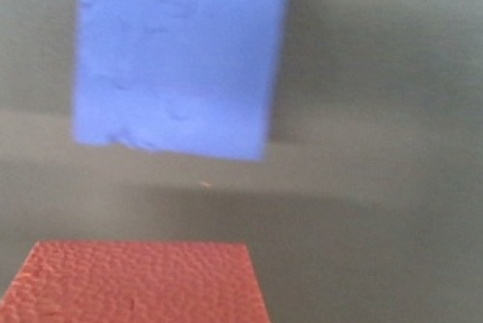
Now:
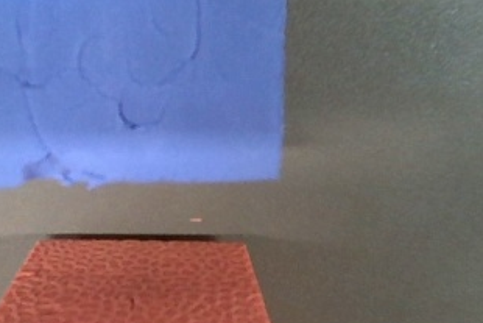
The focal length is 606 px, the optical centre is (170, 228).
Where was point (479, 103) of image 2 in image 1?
[409, 130]
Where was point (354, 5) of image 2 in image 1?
[331, 52]
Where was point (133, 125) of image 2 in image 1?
[177, 118]
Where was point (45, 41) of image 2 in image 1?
[134, 64]
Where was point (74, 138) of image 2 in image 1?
[141, 121]
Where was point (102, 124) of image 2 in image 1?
[159, 115]
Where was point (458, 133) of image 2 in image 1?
[393, 148]
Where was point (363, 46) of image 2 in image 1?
[334, 80]
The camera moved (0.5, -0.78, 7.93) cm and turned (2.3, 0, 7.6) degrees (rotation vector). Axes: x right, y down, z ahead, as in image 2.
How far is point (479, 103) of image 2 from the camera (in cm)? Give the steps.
In image 1: (409, 130)
Lens distortion: small
With the camera's turn undone = (409, 130) rotated by (-2.3, 0, -7.6) degrees = (394, 124)
Shift in x = 394 - 479 = -85 px
Pixels from centre = 394 - 170 = 224 px
Depth = (focal length × move right - pixels from centre × move ahead) / shift = (606 × 0.5 - 224 × 7.93) / (-85) = (303 - 1776.32) / (-85) = -1473.32 / (-85) = 17.3 cm
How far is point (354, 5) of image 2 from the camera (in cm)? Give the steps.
In image 1: (331, 52)
Lens distortion: small
With the camera's turn undone = (331, 52) rotated by (-2.3, 0, -7.6) degrees = (306, 59)
Shift in y = 59 - 5 = 54 px
Pixels from centre = 59 - 228 = -169 px
Depth = (focal length × move down - pixels from centre × move ahead) / shift = (606 × (-0.78) - (-169) × 7.93) / 54 = (-472.68 - (-1340.17)) / 54 = 867.49 / 54 = 16.1 cm
